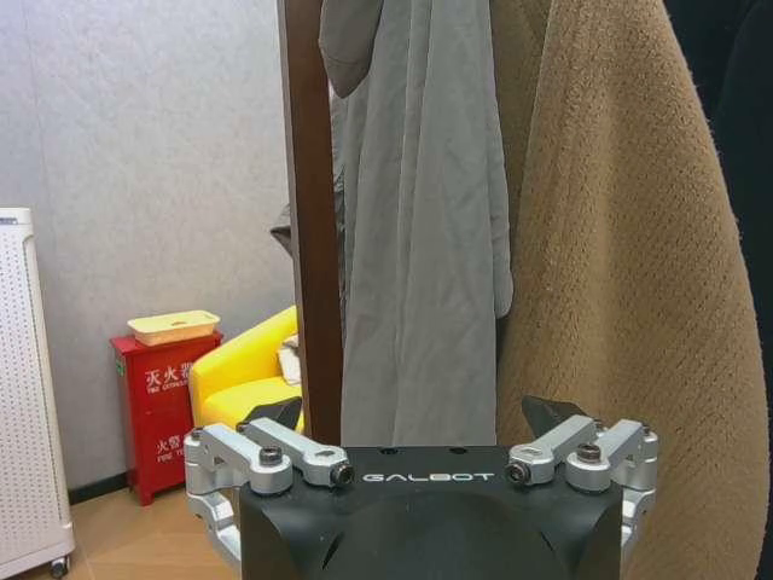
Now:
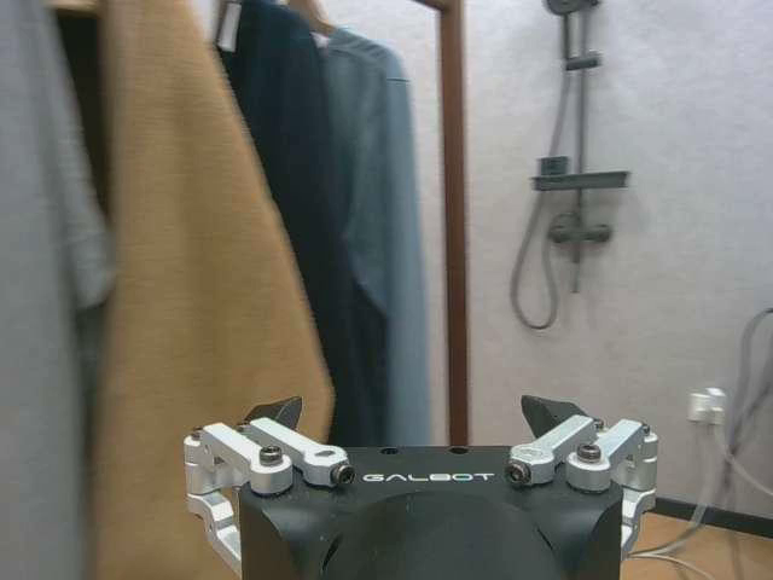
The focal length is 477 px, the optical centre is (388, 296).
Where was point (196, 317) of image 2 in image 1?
[617, 341]
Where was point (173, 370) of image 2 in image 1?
[585, 407]
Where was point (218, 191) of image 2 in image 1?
[663, 174]
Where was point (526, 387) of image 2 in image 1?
out of view
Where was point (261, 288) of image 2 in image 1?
[713, 308]
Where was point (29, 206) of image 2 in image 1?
[463, 195]
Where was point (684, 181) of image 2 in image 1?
out of view
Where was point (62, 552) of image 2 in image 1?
out of view
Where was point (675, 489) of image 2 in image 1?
out of view
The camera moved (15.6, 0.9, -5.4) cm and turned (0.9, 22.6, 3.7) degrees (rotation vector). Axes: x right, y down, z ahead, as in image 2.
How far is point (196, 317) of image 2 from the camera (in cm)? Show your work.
In image 1: (617, 341)
Lens distortion: small
Without the rotation = (617, 341) rotated by (-0.9, -22.6, -3.7) degrees = (416, 336)
Disparity in x = 416 - 196 = 220 px
Pixels from centre = 416 - 388 = 28 px
Depth = (focal length * move right - pixels from centre * move ahead) / disparity = (477 * 15.6 - 28 * (-5.4)) / 220 = (7441.2 - (-151.2)) / 220 = 7592.4 / 220 = 34.5 cm
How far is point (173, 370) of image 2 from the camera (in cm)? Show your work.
In image 1: (585, 407)
Lens distortion: small
Without the rotation = (585, 407) rotated by (-0.9, -22.6, -3.7) degrees = (393, 400)
Disparity in x = 393 - 173 = 220 px
Pixels from centre = 393 - 388 = 5 px
Depth = (focal length * move right - pixels from centre * move ahead) / disparity = (477 * 15.6 - 5 * (-5.4)) / 220 = (7441.2 - (-27)) / 220 = 7468.2 / 220 = 33.9 cm
